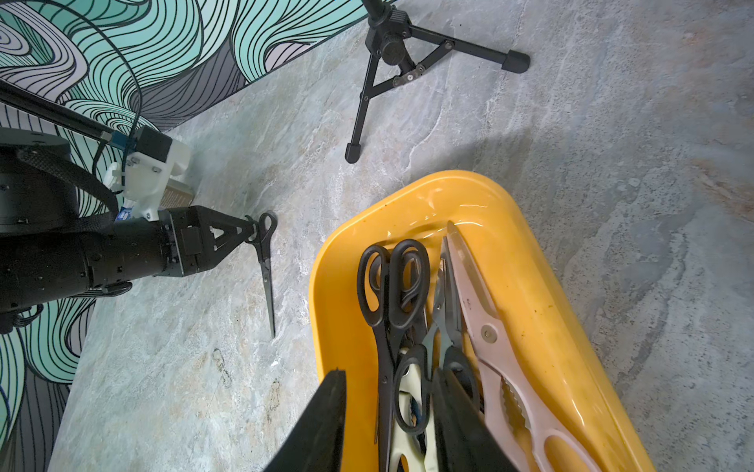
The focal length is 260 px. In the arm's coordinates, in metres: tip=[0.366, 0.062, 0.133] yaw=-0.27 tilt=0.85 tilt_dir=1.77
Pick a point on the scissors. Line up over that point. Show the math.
Scissors: at (392, 286)
Going straight down, the gripper lands at: (453, 350)
Error right in the picture ≈ -0.046 m
Error up in the picture ≈ 0.042 m
Picture right, in the arm's axes = (cos(yaw), sin(yaw)) = (cos(-0.27), sin(-0.27)) = (0.964, -0.267)
Picture up, in the arm's axes = (-sin(yaw), cos(yaw)) = (0.267, 0.964)
Move = error right × picture right + error up × picture up = -0.046 × (0.964, -0.267) + 0.042 × (0.267, 0.964) = (-0.033, 0.053) m
Goal = tip + move = (0.366, 0.062) + (-0.033, 0.053) = (0.333, 0.115) m
Length of the move = √((-0.033)² + 0.053²) = 0.062 m
Lined up to begin with (within 0.02 m)? 0.062 ≥ 0.02, so no
